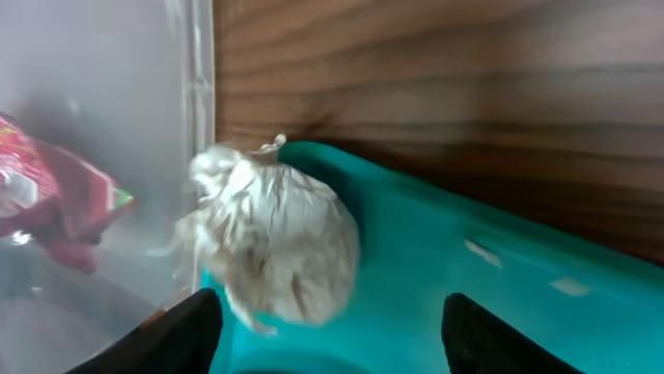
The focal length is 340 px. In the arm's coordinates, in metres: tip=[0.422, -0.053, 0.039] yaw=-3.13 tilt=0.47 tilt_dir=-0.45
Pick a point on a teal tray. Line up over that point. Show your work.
Teal tray: pixel (498, 281)
Where the gripper would land: (362, 265)
Gap right in the image ~ 0.044 m
Gap up in the image ~ -0.002 m
Image right, in the arm's axes = (cos(yaw), sin(yaw)) = (cos(-3.13), sin(-3.13)) = (-1.000, -0.012)
Image up, in the arm's axes = (-sin(yaw), cos(yaw)) = (0.012, -1.000)
Move = gap right * image right + gap up * image up = 0.044 * (-1.000, -0.012) + (-0.002) * (0.012, -1.000) = (-0.044, 0.001) m
New position = tip + move = (0.422, -0.053) + (-0.044, 0.001) = (0.378, -0.052) m
Distance to move = sqrt((-0.044)**2 + 0.001**2) = 0.044 m
Lined up already (within 0.02 m)? 0.044 >= 0.02, so no
